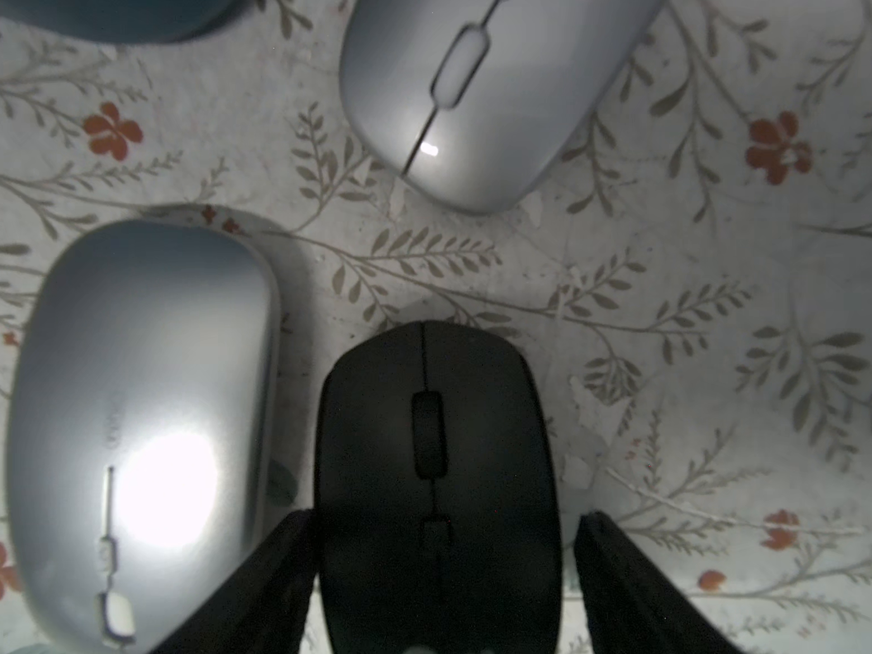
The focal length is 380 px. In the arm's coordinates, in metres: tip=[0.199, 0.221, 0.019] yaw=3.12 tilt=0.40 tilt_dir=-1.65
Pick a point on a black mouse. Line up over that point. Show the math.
Black mouse: pixel (436, 601)
Spot straight below the gripper: (456, 533)
Error right in the image ~ -0.005 m
Error up in the image ~ -0.006 m
Image right, in the arm's axes = (cos(yaw), sin(yaw)) = (cos(3.12), sin(3.12)) = (-1.000, 0.022)
Image up, in the arm's axes = (-sin(yaw), cos(yaw)) = (-0.022, -1.000)
Move = error right * image right + error up * image up = -0.005 * (-1.000, 0.022) + (-0.006) * (-0.022, -1.000) = (0.005, 0.006) m
Goal = tip + move = (0.199, 0.221) + (0.005, 0.006) = (0.204, 0.227) m
Distance to move = sqrt(0.005**2 + 0.006**2) = 0.008 m
Already lined up (within 0.02 m)? 0.008 < 0.02, so yes
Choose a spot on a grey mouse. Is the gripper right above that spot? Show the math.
Grey mouse: pixel (146, 376)
Spot straight below the gripper: (456, 533)
Error right in the image ~ -0.071 m
Error up in the image ~ 0.038 m
Image right, in the arm's axes = (cos(yaw), sin(yaw)) = (cos(3.12), sin(3.12)) = (-1.000, 0.022)
Image up, in the arm's axes = (-sin(yaw), cos(yaw)) = (-0.022, -1.000)
Move = error right * image right + error up * image up = -0.071 * (-1.000, 0.022) + 0.038 * (-0.022, -1.000) = (0.070, -0.040) m
Goal = tip + move = (0.199, 0.221) + (0.070, -0.040) = (0.269, 0.181) m
Distance to move = sqrt(0.070**2 + (-0.040)**2) = 0.081 m
Lined up (within 0.02 m)? 0.081 >= 0.02, so no
